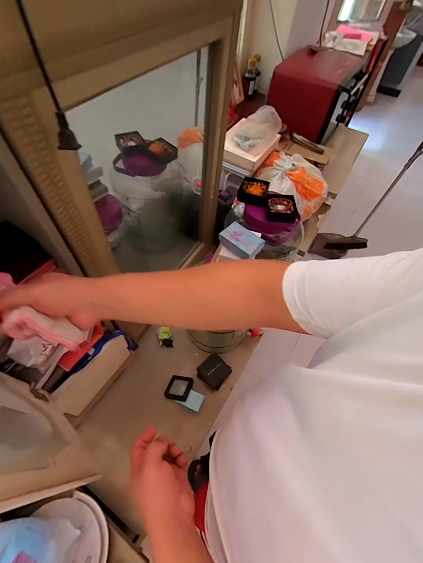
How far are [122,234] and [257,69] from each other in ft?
3.443

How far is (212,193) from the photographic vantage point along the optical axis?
2.946 ft

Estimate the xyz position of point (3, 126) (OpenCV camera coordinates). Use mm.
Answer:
(-218, -162, 270)

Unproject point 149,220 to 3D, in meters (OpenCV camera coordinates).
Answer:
(-0.241, -0.238, 1.007)

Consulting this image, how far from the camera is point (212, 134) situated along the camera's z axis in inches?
27.88

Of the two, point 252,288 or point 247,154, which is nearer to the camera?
point 252,288

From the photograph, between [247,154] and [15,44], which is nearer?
[15,44]

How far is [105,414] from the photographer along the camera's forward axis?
751 millimetres

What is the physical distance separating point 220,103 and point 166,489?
774 millimetres

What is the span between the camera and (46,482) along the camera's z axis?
0.290 meters

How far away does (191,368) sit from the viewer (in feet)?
2.836

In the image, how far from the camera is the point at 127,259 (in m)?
1.001

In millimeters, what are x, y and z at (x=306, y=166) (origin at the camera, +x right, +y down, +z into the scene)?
(368, -448, 1000)

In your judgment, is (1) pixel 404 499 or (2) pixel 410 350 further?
(2) pixel 410 350

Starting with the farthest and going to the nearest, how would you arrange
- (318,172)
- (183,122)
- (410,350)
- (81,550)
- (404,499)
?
(183,122)
(318,172)
(81,550)
(410,350)
(404,499)

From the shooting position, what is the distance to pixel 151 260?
1057mm

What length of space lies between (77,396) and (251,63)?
1.554m

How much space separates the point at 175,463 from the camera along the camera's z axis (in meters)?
0.411

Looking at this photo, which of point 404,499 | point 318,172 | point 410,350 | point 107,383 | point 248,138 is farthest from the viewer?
point 318,172

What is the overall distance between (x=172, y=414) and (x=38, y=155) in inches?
30.40

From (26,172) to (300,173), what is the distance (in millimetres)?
906

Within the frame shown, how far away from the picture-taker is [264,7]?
102.5 cm

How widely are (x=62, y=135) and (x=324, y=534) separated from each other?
0.444 metres
